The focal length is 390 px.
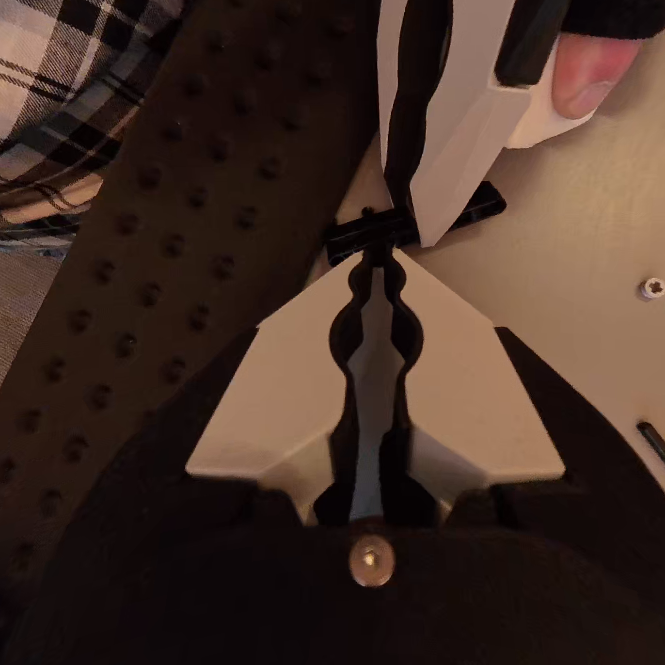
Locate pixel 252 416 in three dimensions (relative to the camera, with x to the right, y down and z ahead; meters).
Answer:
(-0.014, 0.015, 0.077)

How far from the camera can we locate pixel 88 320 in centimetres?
17.0

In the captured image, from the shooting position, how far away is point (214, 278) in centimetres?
15.9

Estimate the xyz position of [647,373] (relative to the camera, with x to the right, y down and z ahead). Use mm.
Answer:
(119, 15, 137)

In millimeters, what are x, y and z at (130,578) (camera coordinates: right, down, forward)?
(-26, 31, 58)

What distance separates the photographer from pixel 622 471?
0.06 metres

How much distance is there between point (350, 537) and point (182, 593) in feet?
0.07

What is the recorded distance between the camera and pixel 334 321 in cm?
9.7

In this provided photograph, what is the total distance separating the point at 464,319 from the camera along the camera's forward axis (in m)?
0.09

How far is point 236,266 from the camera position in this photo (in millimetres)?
157

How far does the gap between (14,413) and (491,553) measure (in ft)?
0.63

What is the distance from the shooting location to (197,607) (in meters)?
0.05

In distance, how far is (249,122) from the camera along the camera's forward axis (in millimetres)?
156

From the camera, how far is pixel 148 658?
0.05 m
